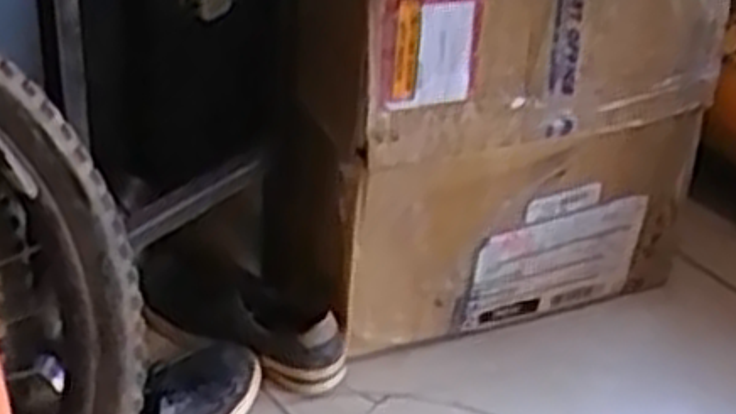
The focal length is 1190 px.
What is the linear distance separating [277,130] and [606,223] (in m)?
0.39

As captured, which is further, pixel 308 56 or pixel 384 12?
pixel 308 56

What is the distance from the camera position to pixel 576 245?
1.38 metres

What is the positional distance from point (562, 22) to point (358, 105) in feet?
0.74

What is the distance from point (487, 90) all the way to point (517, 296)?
11.14 inches

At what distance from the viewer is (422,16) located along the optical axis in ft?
3.73

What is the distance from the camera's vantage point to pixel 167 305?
1372 mm

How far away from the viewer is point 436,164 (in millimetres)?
1229

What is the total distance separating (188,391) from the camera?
1.21 meters

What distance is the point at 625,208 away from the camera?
4.522 ft

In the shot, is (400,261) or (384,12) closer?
(384,12)

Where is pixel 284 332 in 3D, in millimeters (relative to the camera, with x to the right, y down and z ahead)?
(-94, 140, 1328)

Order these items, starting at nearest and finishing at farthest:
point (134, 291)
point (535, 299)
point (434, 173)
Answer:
point (134, 291) → point (434, 173) → point (535, 299)

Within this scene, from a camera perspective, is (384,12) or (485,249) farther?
(485,249)

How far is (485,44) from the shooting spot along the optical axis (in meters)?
1.18

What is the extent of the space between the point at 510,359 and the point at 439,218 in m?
0.23

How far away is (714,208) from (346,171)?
0.60m

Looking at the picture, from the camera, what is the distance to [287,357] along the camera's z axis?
1.29m

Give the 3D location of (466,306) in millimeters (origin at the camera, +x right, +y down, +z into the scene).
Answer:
(110, 111, 1333)

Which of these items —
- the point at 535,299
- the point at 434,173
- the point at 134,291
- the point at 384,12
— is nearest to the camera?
the point at 134,291

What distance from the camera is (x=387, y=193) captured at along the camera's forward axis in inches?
47.85

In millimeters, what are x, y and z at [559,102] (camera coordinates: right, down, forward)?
(198, -109, 1245)

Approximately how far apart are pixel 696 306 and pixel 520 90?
0.45 metres
